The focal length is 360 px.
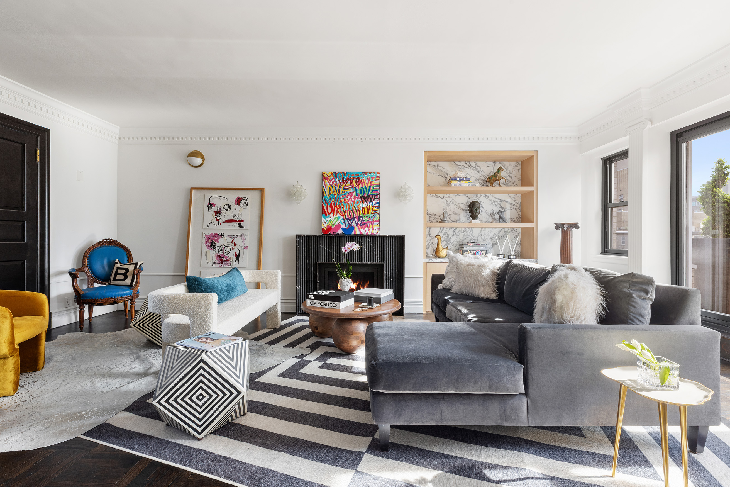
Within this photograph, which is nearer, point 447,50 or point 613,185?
point 447,50

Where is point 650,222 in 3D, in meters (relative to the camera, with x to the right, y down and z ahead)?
(2.85, -0.21, 3.62)

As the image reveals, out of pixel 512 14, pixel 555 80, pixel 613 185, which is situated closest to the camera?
pixel 512 14

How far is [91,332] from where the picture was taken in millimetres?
3672

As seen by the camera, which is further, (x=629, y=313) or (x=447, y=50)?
(x=447, y=50)

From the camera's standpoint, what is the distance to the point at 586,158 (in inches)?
189

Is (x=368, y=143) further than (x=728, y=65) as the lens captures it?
Yes

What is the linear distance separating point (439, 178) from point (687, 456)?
4218 millimetres

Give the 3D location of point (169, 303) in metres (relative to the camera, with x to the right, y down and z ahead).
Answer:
(-1.35, 0.41, 2.51)

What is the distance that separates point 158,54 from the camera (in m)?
2.83

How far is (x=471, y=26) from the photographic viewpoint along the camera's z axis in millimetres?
2447

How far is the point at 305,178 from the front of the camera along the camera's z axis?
193 inches

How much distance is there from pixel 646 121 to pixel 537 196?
1453 millimetres

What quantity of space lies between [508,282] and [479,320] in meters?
0.76

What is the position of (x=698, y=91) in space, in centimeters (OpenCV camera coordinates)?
(284, -129, 309)

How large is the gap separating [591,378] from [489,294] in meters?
1.70

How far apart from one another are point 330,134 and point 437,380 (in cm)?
393

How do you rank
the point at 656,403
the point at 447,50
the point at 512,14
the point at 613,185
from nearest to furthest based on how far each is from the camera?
the point at 656,403
the point at 512,14
the point at 447,50
the point at 613,185

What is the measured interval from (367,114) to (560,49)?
2.15 m

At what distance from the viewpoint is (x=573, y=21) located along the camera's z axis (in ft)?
7.82

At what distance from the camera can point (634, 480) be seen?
4.76 feet

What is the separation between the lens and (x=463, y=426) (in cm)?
191

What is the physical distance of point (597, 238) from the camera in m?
4.68
